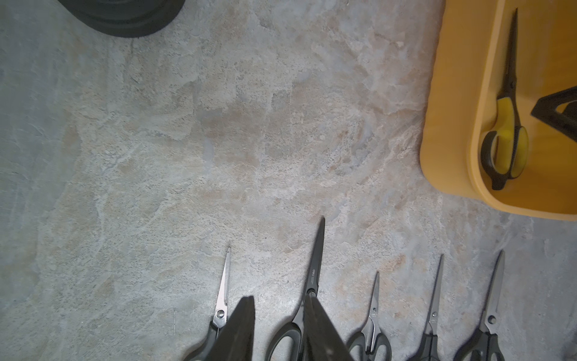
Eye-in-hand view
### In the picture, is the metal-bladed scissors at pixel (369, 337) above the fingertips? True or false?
false

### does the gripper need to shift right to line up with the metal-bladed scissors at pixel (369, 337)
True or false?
true

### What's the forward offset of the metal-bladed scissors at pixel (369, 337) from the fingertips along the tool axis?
0.068 metres

